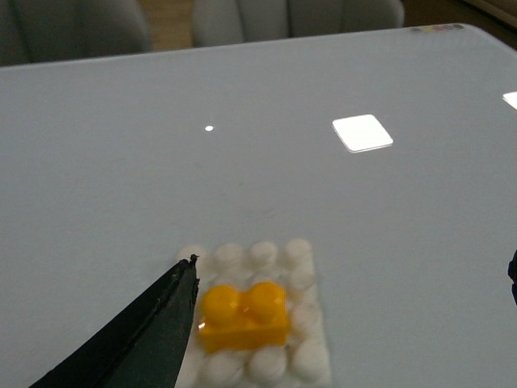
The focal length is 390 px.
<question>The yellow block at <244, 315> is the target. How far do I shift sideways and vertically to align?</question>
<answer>Left by 0.052 m, down by 0.141 m</answer>
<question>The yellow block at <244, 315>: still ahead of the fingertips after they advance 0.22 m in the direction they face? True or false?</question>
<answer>False</answer>
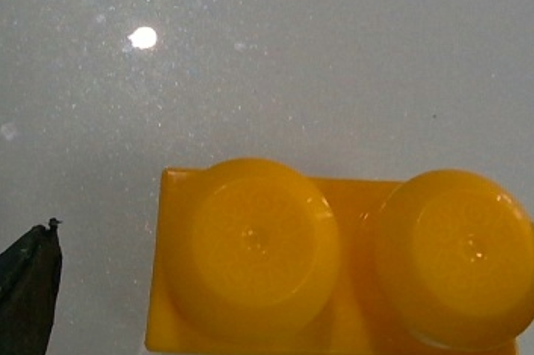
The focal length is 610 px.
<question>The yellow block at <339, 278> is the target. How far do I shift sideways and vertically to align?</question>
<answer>Right by 0.008 m, down by 0.004 m</answer>
